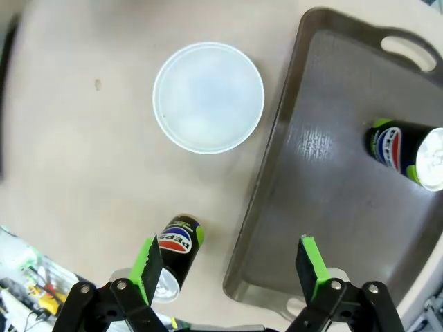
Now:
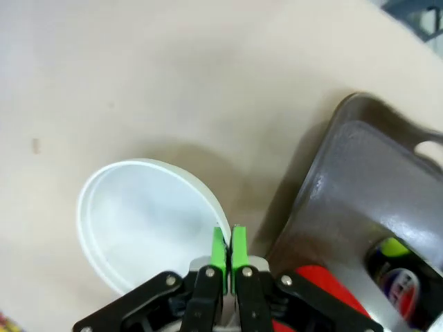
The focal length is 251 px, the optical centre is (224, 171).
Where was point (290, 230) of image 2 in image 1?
[292, 115]
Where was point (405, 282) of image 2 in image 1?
[391, 135]
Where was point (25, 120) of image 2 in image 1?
[88, 70]
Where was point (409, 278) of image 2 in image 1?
[393, 131]
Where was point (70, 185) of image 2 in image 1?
[125, 108]
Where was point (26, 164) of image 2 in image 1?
[88, 101]
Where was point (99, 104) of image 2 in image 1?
[145, 46]
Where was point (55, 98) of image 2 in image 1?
[112, 49]
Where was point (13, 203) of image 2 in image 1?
[75, 137]
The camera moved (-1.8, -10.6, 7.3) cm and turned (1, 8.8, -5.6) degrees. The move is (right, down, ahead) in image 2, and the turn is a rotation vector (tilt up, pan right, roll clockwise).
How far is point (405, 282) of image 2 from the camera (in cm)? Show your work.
Same point in image 1: (391, 135)
Lens distortion: too large to triangulate
Depth ≈ 15.0 cm
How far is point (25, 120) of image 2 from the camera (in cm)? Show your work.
Same point in image 1: (88, 70)
Lens distortion: too large to triangulate
Depth ≈ 19.5 cm
